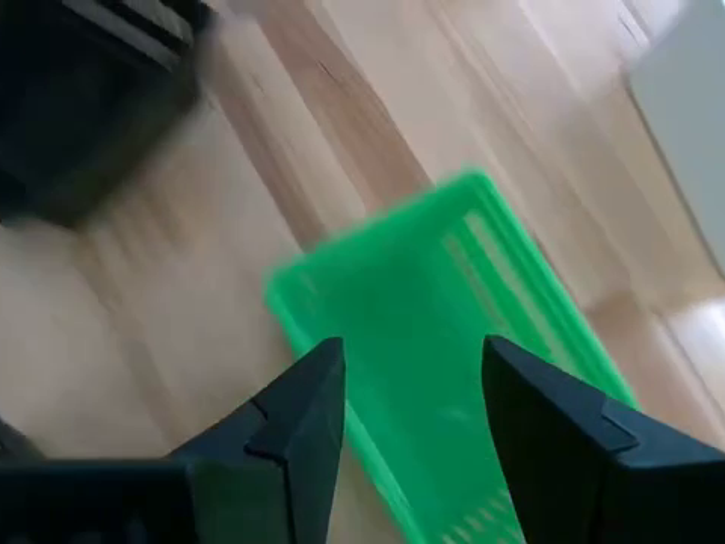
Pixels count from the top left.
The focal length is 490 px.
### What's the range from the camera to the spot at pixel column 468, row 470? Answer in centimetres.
25.0 centimetres.

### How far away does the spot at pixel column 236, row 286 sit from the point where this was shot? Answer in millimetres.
251 millimetres, roughly.

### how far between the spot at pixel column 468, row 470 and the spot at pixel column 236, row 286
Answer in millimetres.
It comes to 152 millimetres.

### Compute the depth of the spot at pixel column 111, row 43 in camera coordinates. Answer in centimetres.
The spot at pixel column 111, row 43 sits about 26.4 centimetres away.

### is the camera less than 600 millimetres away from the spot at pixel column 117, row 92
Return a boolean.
true

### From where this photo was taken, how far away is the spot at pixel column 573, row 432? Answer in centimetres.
Somewhere near 6.7 centimetres.

